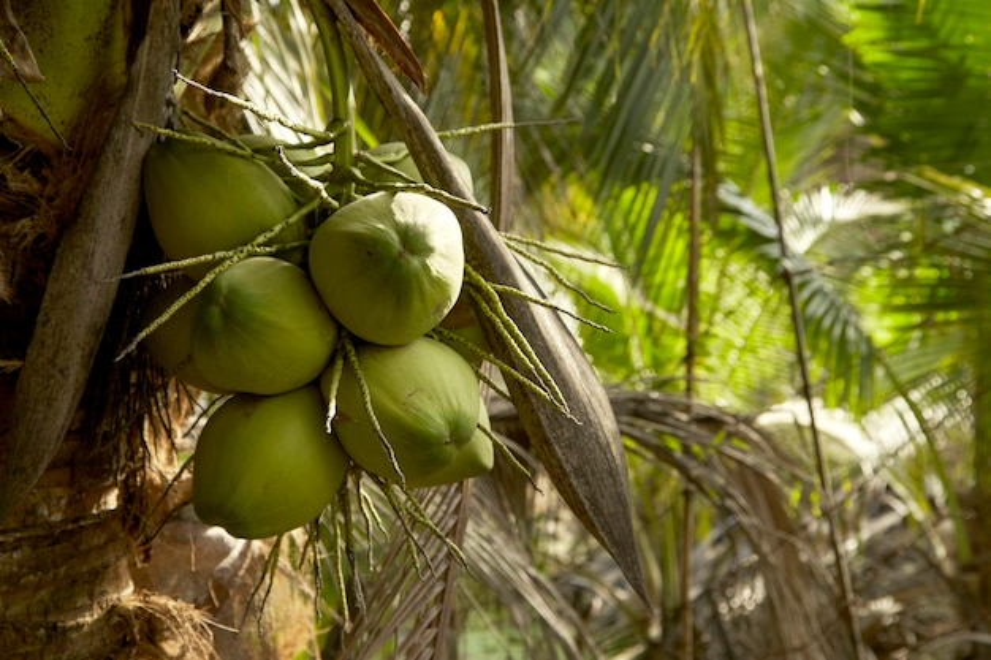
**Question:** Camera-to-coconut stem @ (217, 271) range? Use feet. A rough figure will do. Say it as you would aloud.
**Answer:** Seven feet

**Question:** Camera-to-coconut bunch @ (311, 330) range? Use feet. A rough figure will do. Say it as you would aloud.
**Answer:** Seven feet

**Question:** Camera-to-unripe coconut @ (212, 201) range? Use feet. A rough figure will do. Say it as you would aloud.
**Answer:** Seven feet

